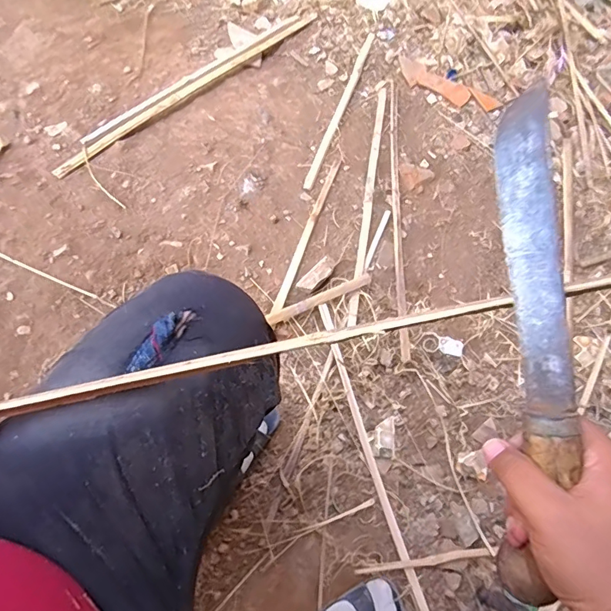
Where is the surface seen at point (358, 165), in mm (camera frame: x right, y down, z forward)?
(130, -345, 1123)

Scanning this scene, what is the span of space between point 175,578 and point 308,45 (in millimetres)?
1401

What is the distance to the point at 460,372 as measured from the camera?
88.0 cm

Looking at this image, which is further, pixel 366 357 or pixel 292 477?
pixel 366 357

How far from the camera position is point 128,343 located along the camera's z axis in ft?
1.247

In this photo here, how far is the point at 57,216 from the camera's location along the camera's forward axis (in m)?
0.982

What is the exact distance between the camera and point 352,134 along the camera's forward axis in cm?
118.7

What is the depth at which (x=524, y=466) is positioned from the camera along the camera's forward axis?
0.900ft

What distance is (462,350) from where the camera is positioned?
90.2cm

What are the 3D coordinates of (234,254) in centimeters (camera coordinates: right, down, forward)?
(-15.0, -10.9, 96.3)

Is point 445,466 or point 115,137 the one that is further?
point 115,137

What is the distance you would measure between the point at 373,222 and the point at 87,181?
2.154ft

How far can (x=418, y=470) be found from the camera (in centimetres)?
77.0

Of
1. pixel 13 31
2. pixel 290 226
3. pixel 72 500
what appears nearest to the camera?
pixel 72 500

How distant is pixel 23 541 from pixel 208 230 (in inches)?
28.90

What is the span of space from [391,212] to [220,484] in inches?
31.62

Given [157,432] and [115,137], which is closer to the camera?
[157,432]

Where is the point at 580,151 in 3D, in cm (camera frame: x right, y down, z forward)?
(73.3, -41.0, 121.0)

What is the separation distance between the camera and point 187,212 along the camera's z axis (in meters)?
1.008

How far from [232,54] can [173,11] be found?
1.018 ft

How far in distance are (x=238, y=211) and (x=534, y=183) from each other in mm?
792

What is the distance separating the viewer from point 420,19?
143.3 cm

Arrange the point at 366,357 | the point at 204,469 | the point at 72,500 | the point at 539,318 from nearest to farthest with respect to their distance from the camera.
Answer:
1. the point at 539,318
2. the point at 72,500
3. the point at 204,469
4. the point at 366,357
